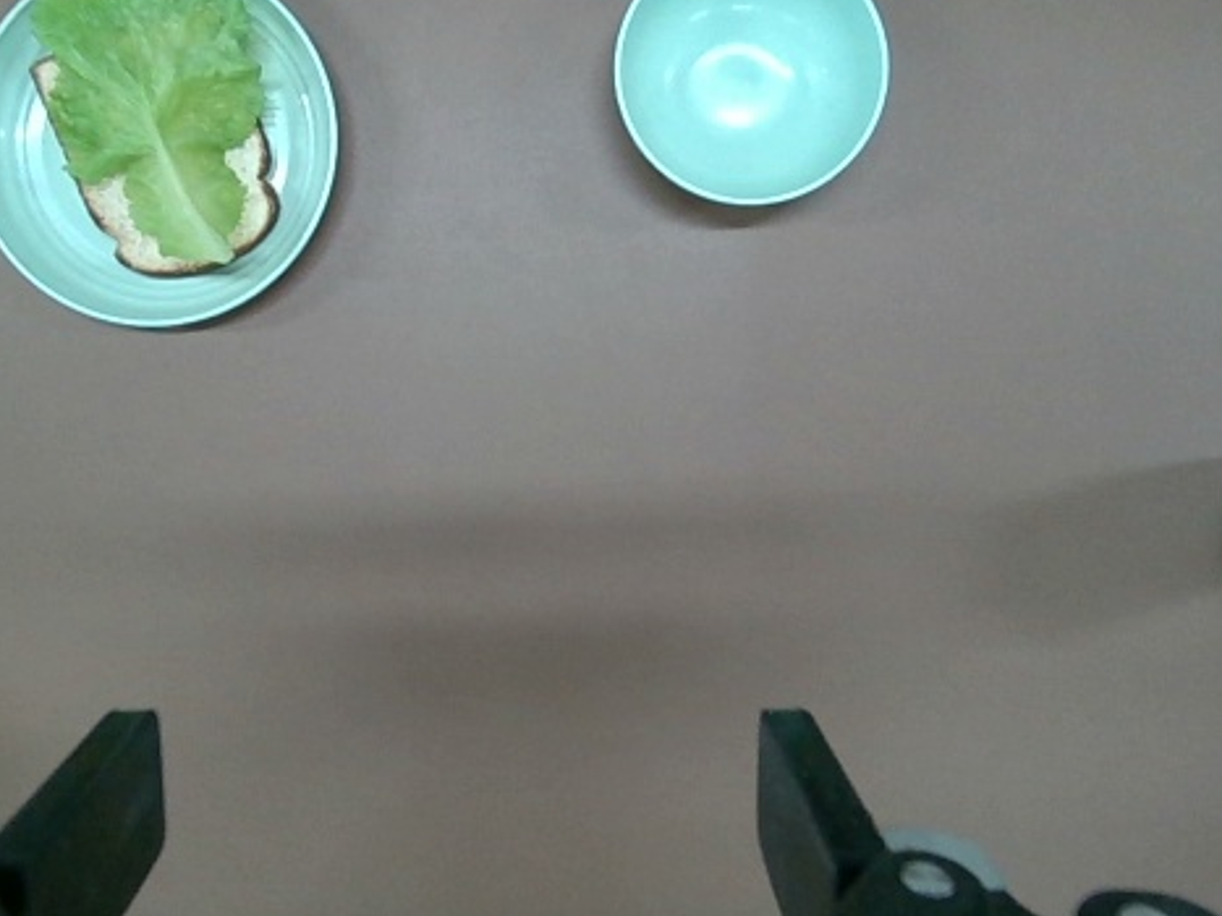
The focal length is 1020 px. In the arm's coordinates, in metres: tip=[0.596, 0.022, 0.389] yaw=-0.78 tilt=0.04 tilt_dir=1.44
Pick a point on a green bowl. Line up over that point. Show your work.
Green bowl: at (754, 51)
Where the gripper would land: (524, 420)
Offset right in the picture ≈ 0.123 m
Offset up in the picture ≈ 0.195 m
Picture right, in the arm's axes = (cos(yaw), sin(yaw)) = (cos(-0.78), sin(-0.78)) = (0.711, -0.703)
Picture up, in the arm's axes = (-sin(yaw), cos(yaw)) = (0.703, 0.711)
Move = offset right × picture right + offset up × picture up = 0.123 × (0.711, -0.703) + 0.195 × (0.703, 0.711) = (0.225, 0.052) m
Goal = tip + move = (0.596, 0.022) + (0.225, 0.052) = (0.821, 0.074) m
Length of the move = √(0.225² + 0.052²) = 0.231 m
Lined up before moving (within 0.02 m)? 0.231 ≥ 0.02, so no
